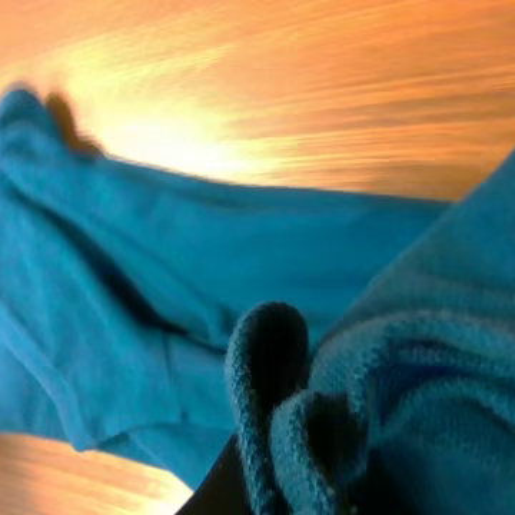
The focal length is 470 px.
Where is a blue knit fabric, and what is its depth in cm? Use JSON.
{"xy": [112, 258], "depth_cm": 31.4}
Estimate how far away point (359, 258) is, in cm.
24.7
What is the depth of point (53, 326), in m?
0.323
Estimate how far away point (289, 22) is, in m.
0.276
